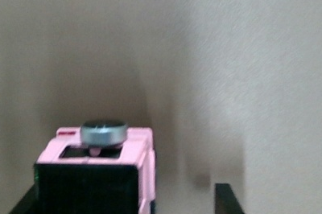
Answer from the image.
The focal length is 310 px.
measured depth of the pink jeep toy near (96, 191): 116 mm
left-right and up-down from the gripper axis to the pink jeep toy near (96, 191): left: 10 mm, then up: 22 mm
